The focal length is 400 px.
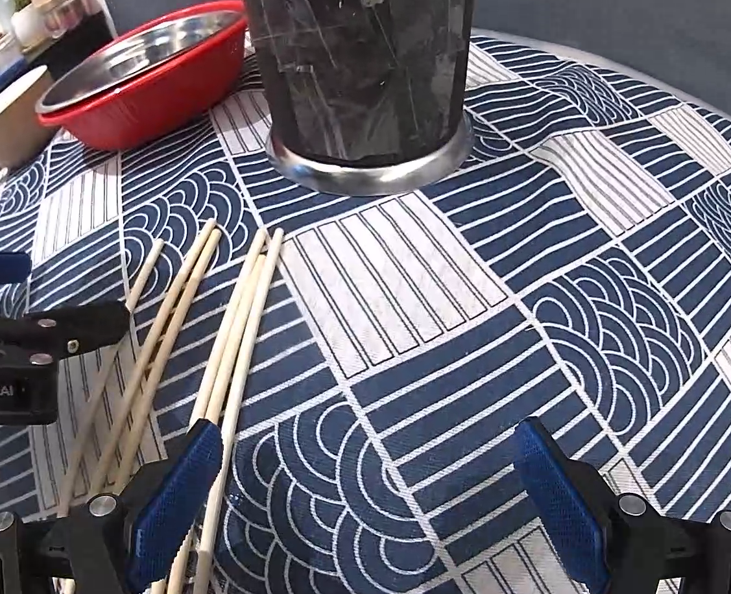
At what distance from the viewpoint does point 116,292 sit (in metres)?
0.168

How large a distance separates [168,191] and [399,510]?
19.8 cm

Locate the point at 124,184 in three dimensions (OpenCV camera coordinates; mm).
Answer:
(-152, -73, 213)

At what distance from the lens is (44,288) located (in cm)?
17.5

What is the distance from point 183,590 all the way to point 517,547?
0.114 m

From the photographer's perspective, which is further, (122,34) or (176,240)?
(122,34)

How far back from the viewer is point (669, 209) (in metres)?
0.178

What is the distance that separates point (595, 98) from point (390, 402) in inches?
10.75

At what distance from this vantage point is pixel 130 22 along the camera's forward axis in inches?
14.45

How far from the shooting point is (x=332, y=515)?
114mm

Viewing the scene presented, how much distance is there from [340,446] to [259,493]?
0.032 m

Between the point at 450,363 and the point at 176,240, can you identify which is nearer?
the point at 450,363

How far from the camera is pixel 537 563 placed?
9.9 centimetres

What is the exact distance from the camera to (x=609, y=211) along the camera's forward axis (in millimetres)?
178

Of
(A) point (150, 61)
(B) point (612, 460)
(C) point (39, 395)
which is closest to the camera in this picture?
(C) point (39, 395)

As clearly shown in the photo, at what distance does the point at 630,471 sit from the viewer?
0.111 meters

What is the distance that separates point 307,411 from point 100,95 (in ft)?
0.673

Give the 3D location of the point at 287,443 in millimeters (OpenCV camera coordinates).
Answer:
(-27, 50, 128)

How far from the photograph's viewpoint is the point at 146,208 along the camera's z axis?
0.198 meters

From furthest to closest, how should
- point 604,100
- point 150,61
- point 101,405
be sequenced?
point 150,61
point 604,100
point 101,405

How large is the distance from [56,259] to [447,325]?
0.728 feet

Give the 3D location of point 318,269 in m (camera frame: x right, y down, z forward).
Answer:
(-0.020, -0.012, 0.166)

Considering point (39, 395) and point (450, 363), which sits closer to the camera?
point (39, 395)
